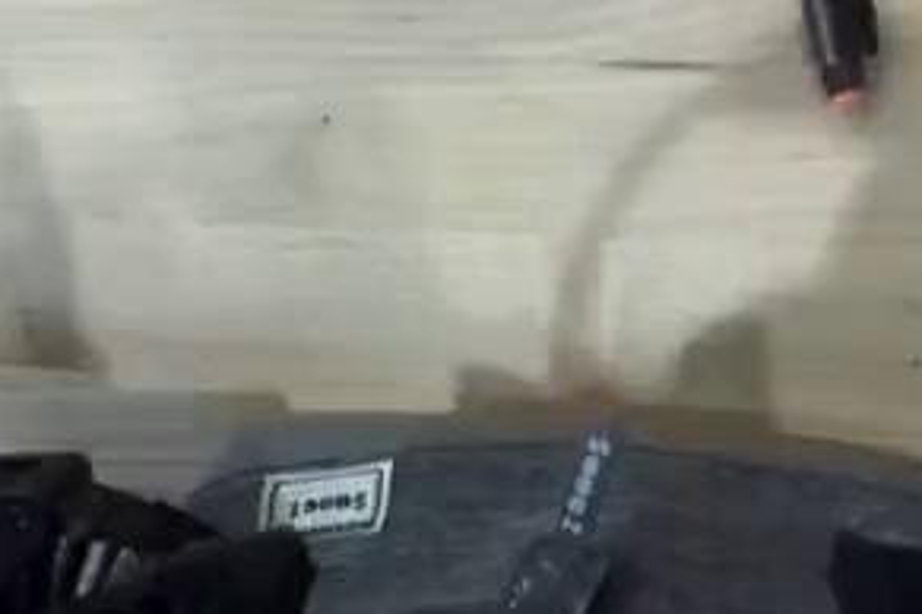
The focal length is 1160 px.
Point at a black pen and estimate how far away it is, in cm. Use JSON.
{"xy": [841, 20], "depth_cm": 28.3}
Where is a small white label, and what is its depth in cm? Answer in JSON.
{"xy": [312, 498], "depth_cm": 29.9}
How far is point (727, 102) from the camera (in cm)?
30.1
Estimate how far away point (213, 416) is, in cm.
35.0
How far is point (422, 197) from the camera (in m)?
0.323
